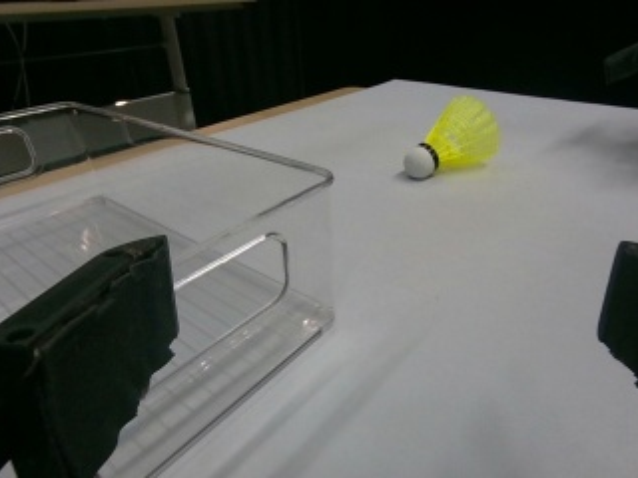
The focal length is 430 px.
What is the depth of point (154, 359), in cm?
8.0
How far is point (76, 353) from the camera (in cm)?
6.0
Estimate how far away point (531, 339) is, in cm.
20.8
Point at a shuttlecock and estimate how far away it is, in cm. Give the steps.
Location: (459, 144)
Edge pixels: (431, 127), (476, 164)
Size in pixels = sqrt((476 - 431)^2 + (164 - 127)^2) = 58 px
Physical size ≈ 5.2 cm
Depth = focal length * physical size / size in pixels = 430 * 5.2 / 58 = 38.6 cm
